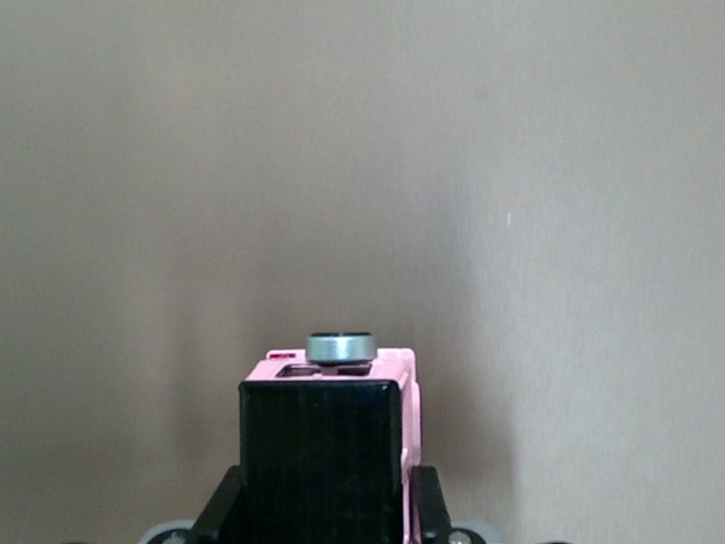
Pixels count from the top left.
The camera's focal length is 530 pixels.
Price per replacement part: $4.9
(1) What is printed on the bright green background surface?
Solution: The background is plain greyish-beige, not green
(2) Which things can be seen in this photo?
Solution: A pink and black boxy object, a silver round knob, black gripper parts, a plain greyish surface
(3) From the camera, how far is the point at <220, 96>?
Solution: In camera coordinates, the point at <220, 96> has a depth of 19.6 cm.
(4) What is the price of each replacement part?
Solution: $4.9
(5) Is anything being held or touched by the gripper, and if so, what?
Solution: A pink object with a black front
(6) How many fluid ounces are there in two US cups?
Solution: Two US cups hold 16 US fluid ounces.
